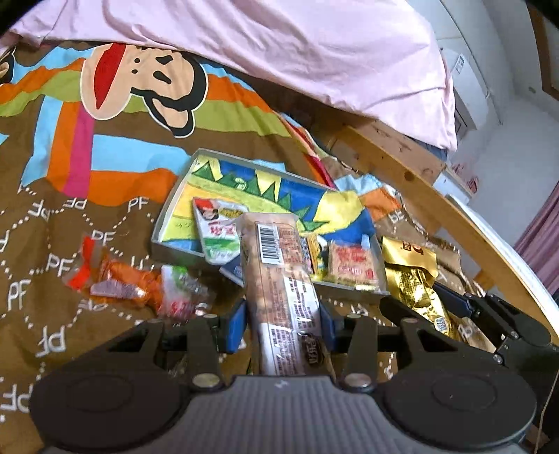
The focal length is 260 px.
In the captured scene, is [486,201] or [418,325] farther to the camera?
[486,201]

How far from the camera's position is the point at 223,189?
17.31 inches

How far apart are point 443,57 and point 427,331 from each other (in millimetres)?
1180

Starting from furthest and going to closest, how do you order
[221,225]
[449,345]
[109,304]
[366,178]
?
[366,178]
[221,225]
[109,304]
[449,345]

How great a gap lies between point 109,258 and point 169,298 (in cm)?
8.6

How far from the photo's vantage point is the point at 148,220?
30.9 cm

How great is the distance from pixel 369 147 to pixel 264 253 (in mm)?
634

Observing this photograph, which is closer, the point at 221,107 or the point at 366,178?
the point at 221,107

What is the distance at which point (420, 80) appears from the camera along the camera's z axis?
62.6 centimetres

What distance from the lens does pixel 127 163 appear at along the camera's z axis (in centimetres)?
35.0

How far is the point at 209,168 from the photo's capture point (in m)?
0.460

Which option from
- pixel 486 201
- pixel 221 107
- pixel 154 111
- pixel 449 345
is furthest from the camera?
pixel 486 201

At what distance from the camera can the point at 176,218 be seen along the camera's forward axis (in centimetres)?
34.9

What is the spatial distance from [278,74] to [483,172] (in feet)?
8.822

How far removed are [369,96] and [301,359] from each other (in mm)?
749

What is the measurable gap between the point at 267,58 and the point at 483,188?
2699mm

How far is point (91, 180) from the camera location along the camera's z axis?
1.005ft

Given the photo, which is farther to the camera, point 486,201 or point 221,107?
point 486,201

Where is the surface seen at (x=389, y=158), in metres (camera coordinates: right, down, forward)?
(0.279, -0.219, 0.612)

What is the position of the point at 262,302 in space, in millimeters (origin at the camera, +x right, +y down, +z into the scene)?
(-10, 31, 132)

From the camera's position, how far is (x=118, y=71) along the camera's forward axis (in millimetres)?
360

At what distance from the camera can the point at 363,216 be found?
1.619ft

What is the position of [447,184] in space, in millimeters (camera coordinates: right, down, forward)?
(444, -154, 583)
